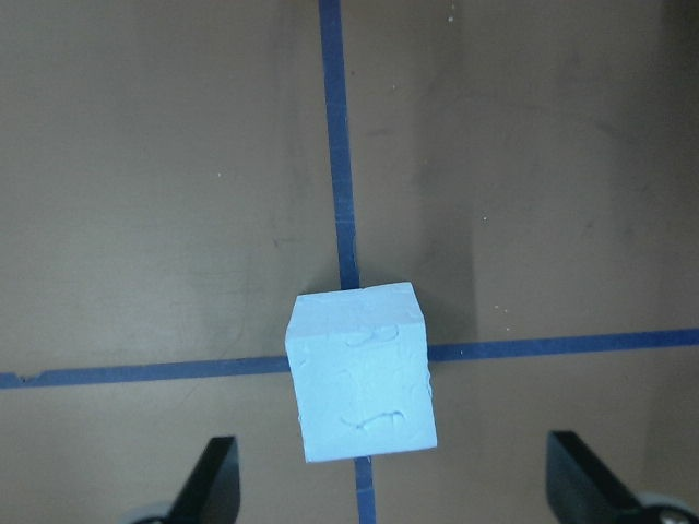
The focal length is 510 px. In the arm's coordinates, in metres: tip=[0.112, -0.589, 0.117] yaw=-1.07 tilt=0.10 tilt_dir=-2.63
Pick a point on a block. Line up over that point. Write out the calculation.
Block: pixel (357, 341)
Spot straight below the gripper: (380, 372)
Offset right in the image ≈ -0.009 m
Offset up in the image ≈ 0.014 m
Image right, in the arm's axes = (cos(yaw), sin(yaw)) = (cos(-1.07), sin(-1.07)) = (0.480, -0.877)
Image up, in the arm's axes = (-sin(yaw), cos(yaw)) = (0.877, 0.480)
Move = offset right × image right + offset up × image up = -0.009 × (0.480, -0.877) + 0.014 × (0.877, 0.480) = (0.008, 0.015) m
Target = tip + move = (0.112, -0.589) + (0.008, 0.015) = (0.120, -0.574) m
Length of the move = √(0.008² + 0.015²) = 0.017 m
Lined up already (within 0.02 m)? 0.017 < 0.02, so yes
